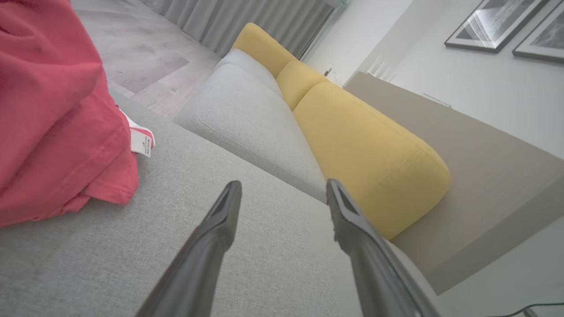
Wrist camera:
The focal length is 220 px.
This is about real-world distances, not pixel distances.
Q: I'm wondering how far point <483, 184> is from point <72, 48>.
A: 1049 millimeters
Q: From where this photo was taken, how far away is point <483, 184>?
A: 728 millimeters
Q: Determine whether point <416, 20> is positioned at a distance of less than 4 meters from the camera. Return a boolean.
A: true
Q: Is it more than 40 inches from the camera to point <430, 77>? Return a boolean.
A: true
